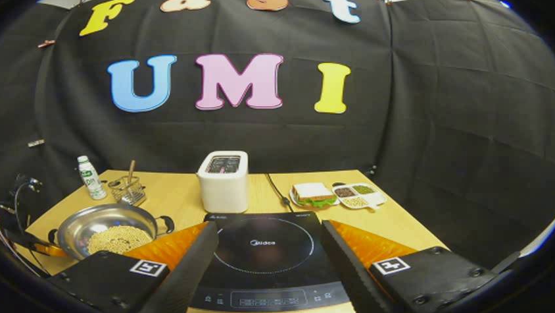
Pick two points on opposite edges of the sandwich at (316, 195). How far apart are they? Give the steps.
True size ≈ 12.8 cm
Edges: (292, 195), (335, 195)
Apparent size = 335 − 292 = 43 px
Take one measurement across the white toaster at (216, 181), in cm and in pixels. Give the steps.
True size ≈ 12.1 cm
Edges: (199, 182), (247, 181)
Apparent size = √((247 − 199)² + (182 − 181)²) = 48 px
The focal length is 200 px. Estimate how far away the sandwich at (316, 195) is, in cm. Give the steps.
Depth = focal length × true size / apparent size = 200 × 12.8 / 43 = 59.5 cm
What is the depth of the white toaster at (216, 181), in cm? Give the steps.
Depth = focal length × true size / apparent size = 200 × 12.1 / 48 = 50.4 cm
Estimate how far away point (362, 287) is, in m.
0.06
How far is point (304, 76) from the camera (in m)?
0.82
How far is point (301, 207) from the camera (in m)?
0.57
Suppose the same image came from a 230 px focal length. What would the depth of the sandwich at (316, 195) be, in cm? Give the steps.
Depth = focal length × true size / apparent size = 230 × 12.8 / 43 = 68.5 cm
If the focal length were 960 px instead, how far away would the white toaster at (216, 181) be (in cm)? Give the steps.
Depth = focal length × true size / apparent size = 960 × 12.1 / 48 = 242.0 cm
